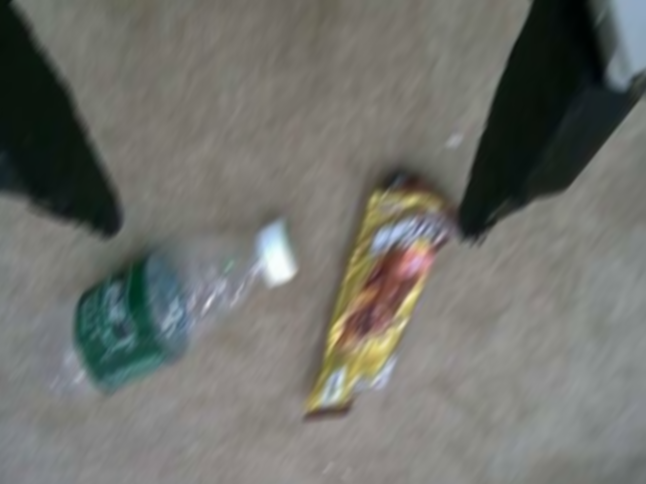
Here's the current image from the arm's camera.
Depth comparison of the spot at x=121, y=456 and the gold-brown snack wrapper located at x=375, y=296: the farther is the spot at x=121, y=456.
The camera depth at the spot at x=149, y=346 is 27.3 cm.
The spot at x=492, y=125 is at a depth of 10.4 cm.
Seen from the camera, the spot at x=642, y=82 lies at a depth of 6.8 cm.
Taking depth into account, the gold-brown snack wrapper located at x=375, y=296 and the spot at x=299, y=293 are 6.4 cm apart.
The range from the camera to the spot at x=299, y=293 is 34.8 cm.
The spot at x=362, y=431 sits 47.2 cm from the camera.
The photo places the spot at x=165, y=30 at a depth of 22.9 cm.
